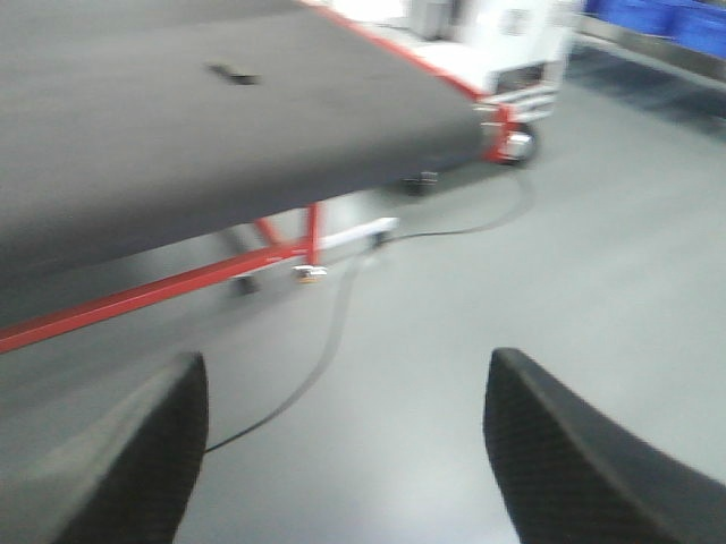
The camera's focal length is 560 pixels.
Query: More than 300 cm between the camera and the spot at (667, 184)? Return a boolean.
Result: False
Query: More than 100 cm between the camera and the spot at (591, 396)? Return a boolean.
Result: True
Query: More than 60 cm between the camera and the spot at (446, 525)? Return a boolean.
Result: True
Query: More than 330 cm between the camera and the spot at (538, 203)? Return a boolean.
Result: False
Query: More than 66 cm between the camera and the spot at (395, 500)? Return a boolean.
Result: True
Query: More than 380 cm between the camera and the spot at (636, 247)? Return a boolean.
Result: False
